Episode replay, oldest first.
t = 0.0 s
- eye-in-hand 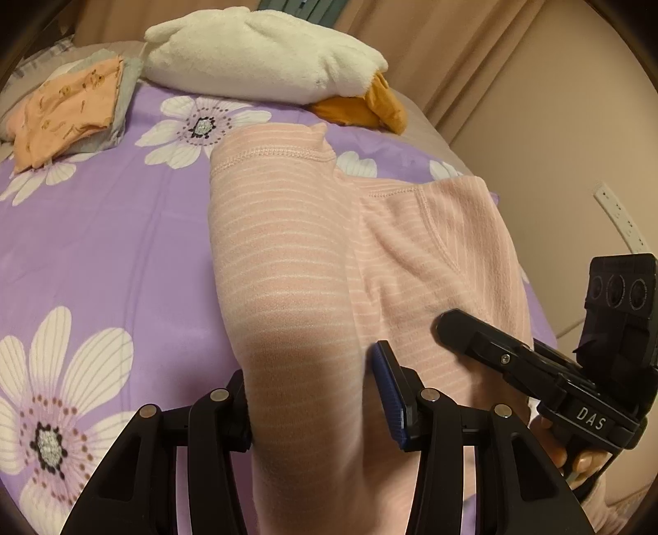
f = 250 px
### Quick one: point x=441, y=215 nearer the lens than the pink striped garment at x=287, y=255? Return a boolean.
false

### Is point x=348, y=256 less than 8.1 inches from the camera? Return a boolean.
true

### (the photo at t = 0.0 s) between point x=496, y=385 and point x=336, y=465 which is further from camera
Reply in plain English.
Point x=496, y=385 is farther.

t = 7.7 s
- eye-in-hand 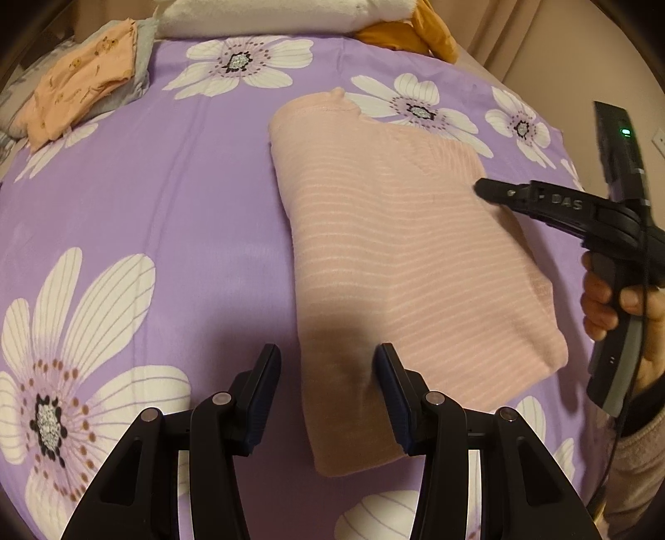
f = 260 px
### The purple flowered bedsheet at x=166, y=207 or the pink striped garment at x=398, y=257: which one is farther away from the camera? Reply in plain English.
The purple flowered bedsheet sits farther back.

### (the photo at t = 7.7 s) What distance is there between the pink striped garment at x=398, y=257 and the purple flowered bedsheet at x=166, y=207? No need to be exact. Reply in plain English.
approx 6 inches

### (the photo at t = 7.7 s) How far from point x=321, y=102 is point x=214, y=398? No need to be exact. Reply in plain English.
Approximately 8 inches.

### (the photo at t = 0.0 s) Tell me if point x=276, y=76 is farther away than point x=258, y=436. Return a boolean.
true

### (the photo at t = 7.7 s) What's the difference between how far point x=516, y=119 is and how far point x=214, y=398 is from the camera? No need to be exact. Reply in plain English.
That's about 12 inches.

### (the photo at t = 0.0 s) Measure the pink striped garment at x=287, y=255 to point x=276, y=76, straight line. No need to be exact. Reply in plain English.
17 inches

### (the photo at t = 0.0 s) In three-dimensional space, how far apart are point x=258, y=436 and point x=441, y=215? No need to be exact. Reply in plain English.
Roughly 6 inches.

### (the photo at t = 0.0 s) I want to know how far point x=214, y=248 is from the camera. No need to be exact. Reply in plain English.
Roughly 4 inches.

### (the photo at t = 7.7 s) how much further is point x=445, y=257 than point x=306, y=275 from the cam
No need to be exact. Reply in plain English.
Close to 1 inch.

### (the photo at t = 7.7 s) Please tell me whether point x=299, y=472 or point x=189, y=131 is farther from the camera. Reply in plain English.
Point x=189, y=131 is farther.

